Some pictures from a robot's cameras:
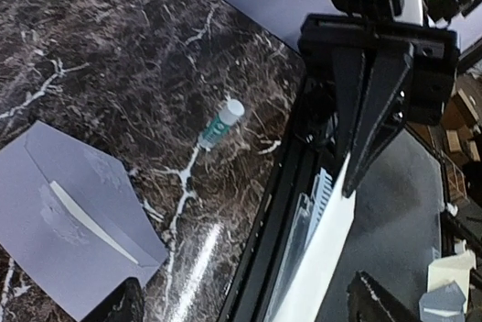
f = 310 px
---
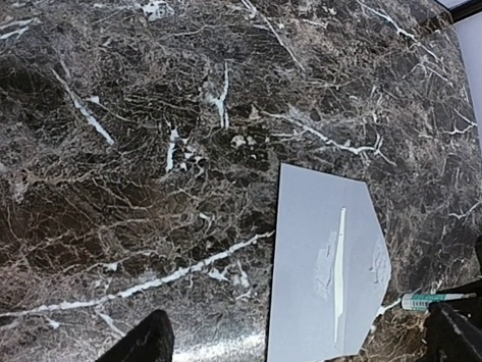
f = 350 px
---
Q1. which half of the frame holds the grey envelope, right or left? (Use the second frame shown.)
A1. right

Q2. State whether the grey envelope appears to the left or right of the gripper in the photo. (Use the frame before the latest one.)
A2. left

